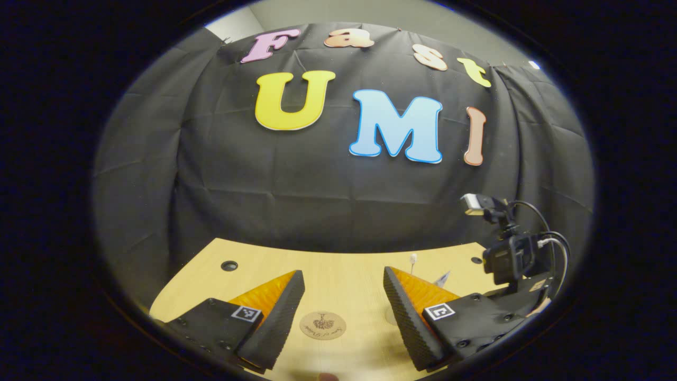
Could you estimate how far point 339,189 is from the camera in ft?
2.29

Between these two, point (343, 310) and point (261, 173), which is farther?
point (261, 173)

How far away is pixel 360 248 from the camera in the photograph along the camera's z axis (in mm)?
770

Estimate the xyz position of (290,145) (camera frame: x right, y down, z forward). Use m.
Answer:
(-0.202, -0.222, 0.646)

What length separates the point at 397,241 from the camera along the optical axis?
769mm

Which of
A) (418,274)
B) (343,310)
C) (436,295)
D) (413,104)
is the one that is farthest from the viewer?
(413,104)

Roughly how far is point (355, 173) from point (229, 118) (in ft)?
2.16

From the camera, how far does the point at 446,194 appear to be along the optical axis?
713 millimetres

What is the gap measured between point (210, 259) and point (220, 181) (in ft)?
1.33

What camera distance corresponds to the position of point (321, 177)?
2.234 ft

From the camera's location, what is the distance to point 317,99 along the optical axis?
612mm

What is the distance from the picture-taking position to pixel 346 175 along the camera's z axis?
27.06 inches

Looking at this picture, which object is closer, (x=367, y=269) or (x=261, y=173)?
(x=367, y=269)

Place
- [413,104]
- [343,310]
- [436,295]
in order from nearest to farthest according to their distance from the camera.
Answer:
[436,295] → [343,310] → [413,104]

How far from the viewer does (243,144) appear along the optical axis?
0.63 meters

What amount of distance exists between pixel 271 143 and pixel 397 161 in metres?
0.54

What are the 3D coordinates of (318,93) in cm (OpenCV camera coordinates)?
(-9.4, -48.4, 60.4)

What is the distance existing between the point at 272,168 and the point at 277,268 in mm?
444

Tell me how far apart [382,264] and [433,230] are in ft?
1.33

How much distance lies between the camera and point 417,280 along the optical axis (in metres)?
0.10

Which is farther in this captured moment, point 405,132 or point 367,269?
point 405,132

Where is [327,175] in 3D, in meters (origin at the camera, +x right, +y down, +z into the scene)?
(-0.050, -0.081, 0.681)

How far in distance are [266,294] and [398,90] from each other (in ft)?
2.90
